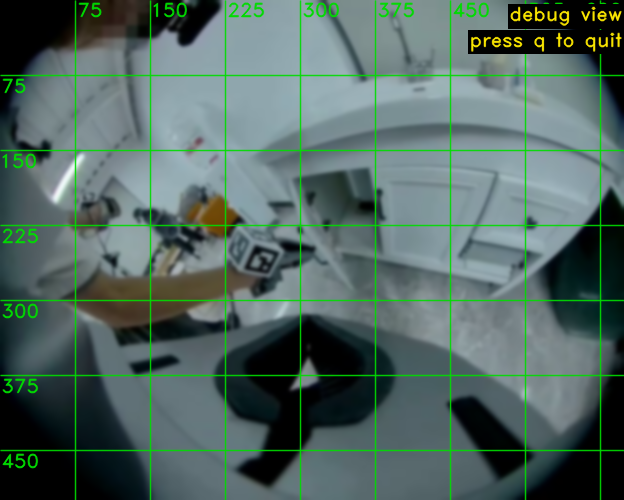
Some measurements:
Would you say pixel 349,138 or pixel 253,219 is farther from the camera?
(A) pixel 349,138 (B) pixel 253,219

(B)

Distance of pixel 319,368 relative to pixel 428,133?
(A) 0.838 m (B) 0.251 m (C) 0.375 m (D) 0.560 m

(C)

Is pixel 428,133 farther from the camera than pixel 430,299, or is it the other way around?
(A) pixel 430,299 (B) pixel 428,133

(A)

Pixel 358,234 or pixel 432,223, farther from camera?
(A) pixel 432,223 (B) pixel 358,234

(B)

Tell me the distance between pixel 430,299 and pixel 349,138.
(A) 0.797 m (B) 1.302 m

(A)

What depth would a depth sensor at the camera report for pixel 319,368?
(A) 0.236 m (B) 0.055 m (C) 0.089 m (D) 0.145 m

(C)

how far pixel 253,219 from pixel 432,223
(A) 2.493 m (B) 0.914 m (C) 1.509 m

(C)

